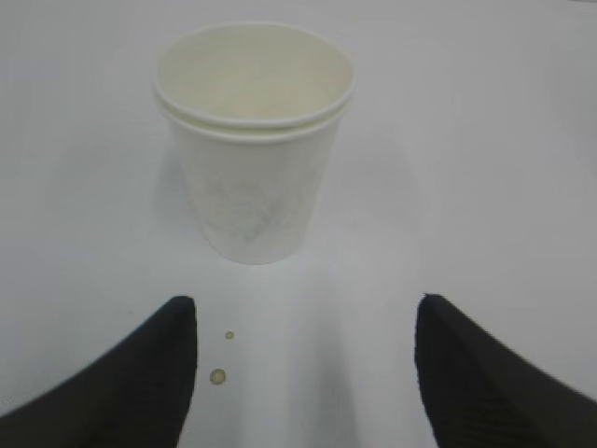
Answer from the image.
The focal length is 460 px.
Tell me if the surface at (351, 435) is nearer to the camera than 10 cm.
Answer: Nope
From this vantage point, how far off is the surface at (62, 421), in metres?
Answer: ~0.067 m
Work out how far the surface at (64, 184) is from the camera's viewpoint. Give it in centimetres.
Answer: ~24.3 cm
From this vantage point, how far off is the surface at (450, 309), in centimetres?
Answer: ~10.8 cm
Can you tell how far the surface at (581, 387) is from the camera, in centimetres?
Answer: ~18.6 cm
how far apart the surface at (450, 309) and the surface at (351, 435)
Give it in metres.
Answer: ~0.085 m
